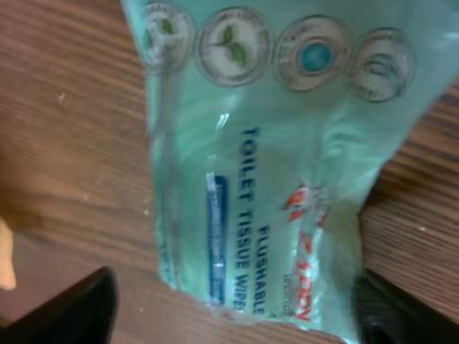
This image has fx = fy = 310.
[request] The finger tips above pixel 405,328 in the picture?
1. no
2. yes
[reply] 2.
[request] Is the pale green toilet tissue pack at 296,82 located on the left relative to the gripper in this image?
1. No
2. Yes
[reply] 1.
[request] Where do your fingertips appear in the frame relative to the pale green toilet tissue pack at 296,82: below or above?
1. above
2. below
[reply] 2.
